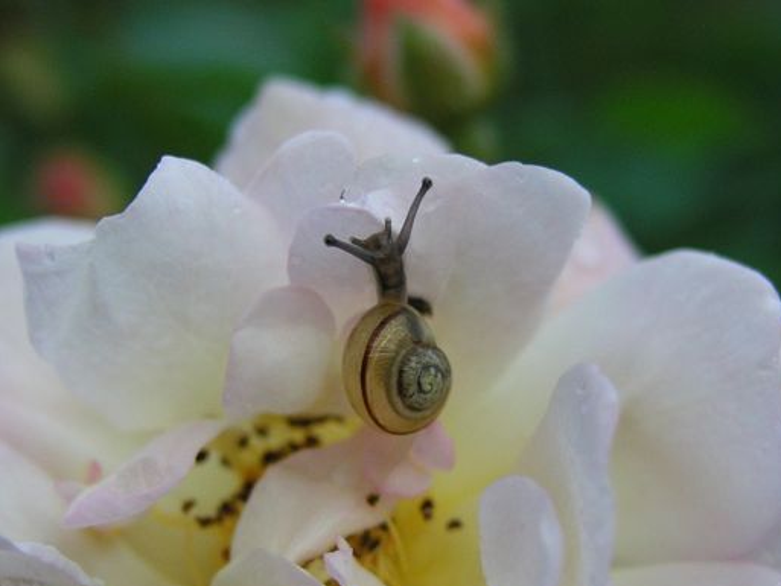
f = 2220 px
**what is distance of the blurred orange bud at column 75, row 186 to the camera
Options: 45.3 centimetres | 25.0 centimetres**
25.0 centimetres

